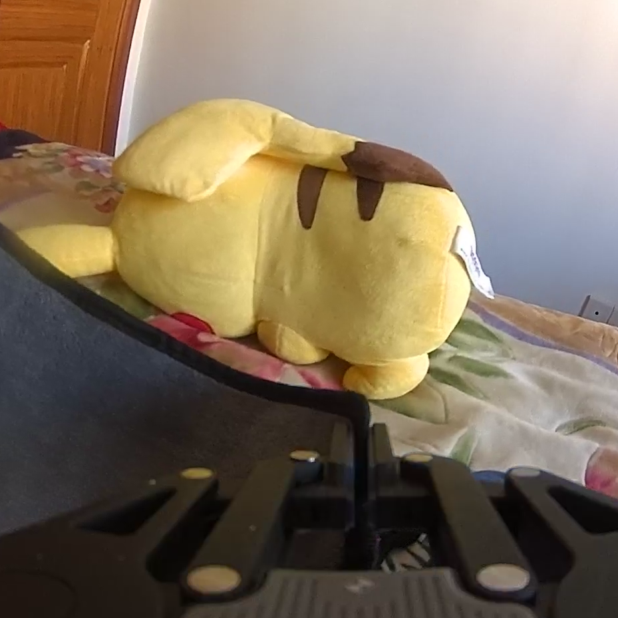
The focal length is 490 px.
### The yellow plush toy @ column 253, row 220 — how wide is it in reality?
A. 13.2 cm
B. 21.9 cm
B

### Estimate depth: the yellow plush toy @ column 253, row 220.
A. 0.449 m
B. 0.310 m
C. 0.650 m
A

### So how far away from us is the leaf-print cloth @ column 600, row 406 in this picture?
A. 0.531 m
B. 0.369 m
A

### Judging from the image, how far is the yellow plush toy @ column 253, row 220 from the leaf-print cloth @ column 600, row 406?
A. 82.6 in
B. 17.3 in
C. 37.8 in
B

